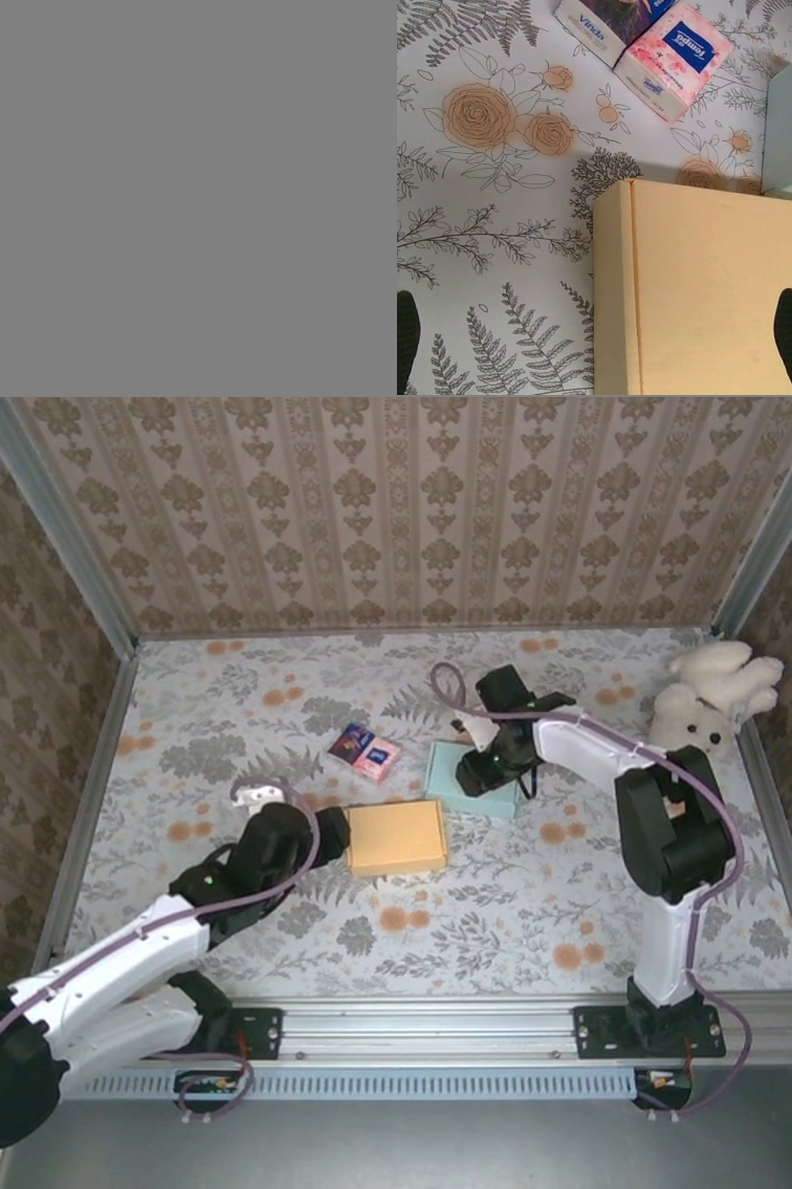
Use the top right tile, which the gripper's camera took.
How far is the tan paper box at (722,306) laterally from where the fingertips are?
6.1 centimeters right

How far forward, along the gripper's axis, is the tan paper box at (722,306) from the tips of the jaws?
roughly 7.5 centimeters

